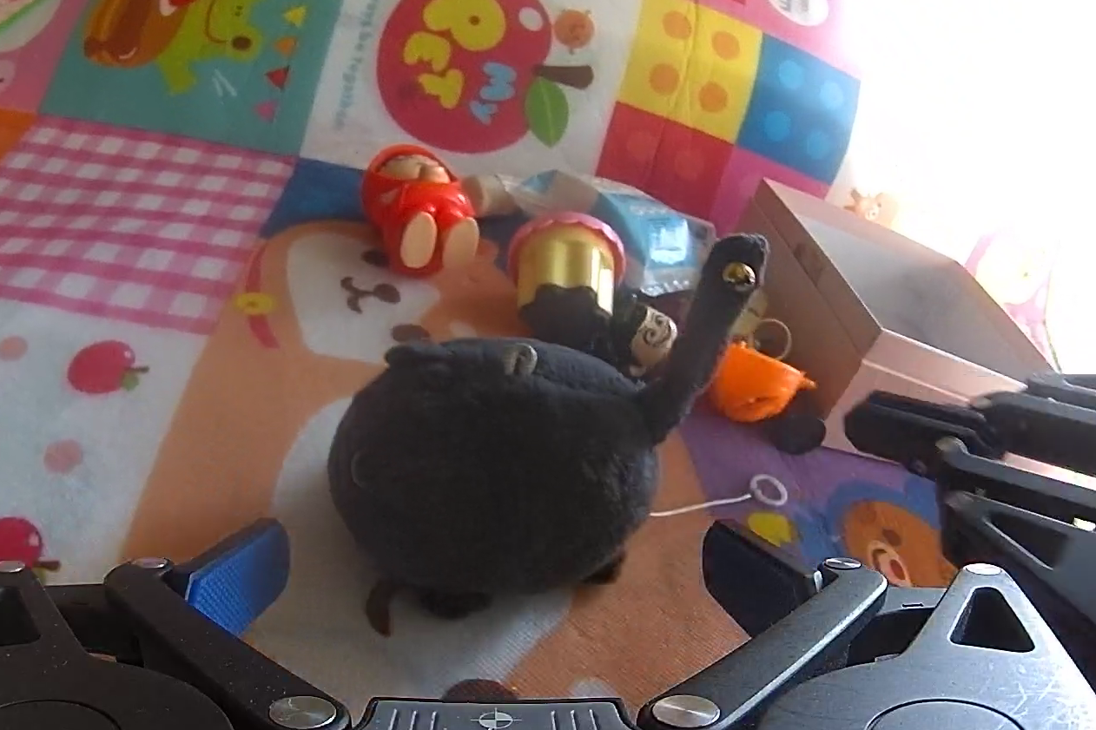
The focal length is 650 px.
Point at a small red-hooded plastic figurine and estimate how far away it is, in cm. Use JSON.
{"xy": [415, 202], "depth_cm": 28.9}
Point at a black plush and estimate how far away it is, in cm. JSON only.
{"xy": [488, 469], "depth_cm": 15.2}
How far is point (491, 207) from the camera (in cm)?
37.4
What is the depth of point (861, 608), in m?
0.079
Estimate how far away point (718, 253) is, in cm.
15.7
